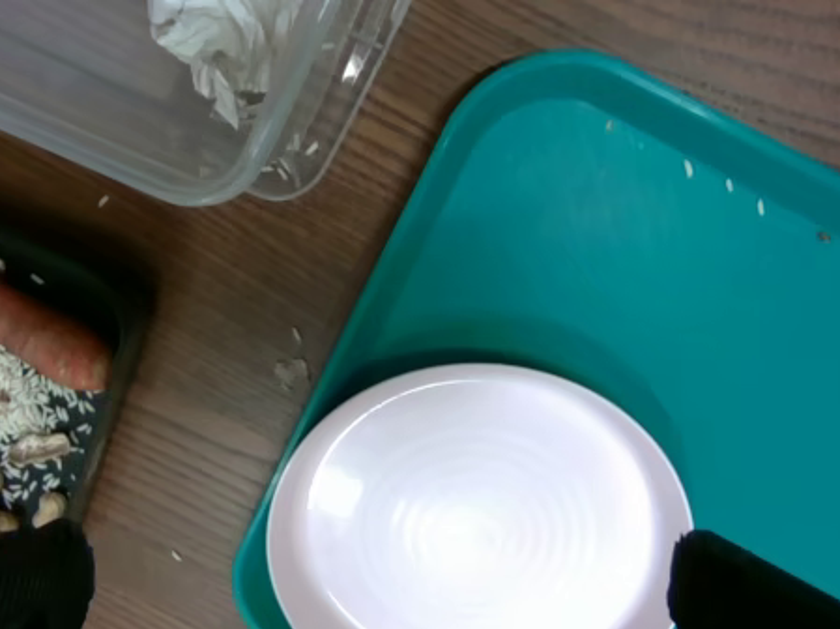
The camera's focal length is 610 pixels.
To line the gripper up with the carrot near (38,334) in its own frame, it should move 14.1 centimeters to the left and 3.5 centimeters down.
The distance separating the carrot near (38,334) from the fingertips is 21.0 centimeters.
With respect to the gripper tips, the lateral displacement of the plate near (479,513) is 4.6 centimeters to the right.
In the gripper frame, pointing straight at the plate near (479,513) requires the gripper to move down.
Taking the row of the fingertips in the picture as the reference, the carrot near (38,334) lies above it.
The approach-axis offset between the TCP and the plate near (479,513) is 14.9 centimeters.
